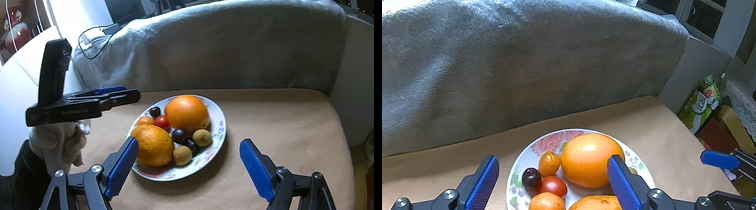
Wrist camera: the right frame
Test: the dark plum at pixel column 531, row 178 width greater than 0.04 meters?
no
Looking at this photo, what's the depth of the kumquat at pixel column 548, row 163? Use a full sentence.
Measured from the camera, the kumquat at pixel column 548, row 163 is 7.7 inches away.
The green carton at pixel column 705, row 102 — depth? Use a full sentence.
Along the camera's viewing axis, the green carton at pixel column 705, row 102 is 21.1 inches out.
